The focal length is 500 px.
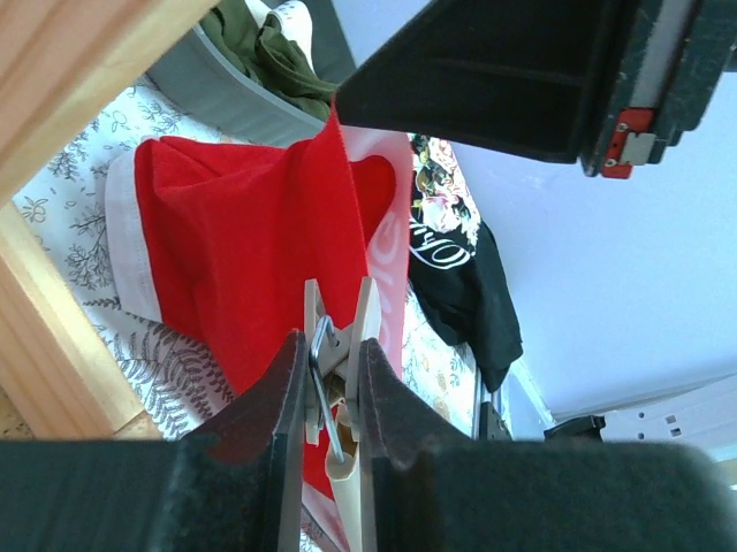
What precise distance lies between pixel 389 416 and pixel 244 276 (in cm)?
14.3

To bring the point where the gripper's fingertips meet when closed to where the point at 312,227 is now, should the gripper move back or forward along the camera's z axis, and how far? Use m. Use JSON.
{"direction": "forward", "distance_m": 0.040}

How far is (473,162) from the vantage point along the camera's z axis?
0.691 metres

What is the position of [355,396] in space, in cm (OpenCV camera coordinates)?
(-0.4, 3.0, 12.5)

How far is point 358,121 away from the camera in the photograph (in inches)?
6.73

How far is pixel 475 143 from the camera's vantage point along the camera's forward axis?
0.532 feet

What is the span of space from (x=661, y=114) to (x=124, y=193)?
257 millimetres

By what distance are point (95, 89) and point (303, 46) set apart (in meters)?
0.389

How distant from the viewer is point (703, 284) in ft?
2.328

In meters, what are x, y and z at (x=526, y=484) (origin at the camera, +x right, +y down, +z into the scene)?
(0.010, 0.014, 0.033)

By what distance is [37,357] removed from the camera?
0.165m

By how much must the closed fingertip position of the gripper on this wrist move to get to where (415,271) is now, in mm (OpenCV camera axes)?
(62, -25, 418)

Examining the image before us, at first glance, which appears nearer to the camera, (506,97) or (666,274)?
(506,97)

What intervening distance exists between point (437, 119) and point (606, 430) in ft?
1.341

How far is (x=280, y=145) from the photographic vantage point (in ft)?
1.352

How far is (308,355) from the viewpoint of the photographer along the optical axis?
0.424ft

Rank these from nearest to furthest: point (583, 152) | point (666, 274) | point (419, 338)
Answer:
point (583, 152)
point (419, 338)
point (666, 274)

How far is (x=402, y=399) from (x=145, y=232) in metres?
0.207

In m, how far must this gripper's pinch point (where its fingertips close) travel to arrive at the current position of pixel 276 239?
0.071

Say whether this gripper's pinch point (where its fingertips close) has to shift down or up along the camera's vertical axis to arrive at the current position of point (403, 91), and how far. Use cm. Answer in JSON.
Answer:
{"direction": "up", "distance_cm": 8.1}

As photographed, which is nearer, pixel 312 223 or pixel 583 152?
pixel 583 152

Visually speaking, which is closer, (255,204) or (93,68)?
(93,68)

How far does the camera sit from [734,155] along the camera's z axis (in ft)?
2.028

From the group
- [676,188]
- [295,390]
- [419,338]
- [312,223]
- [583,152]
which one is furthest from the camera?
[676,188]

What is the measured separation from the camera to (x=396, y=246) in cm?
19.1

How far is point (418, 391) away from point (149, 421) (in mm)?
349

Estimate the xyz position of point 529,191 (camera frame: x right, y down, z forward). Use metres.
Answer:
(0.221, -0.117, 0.697)
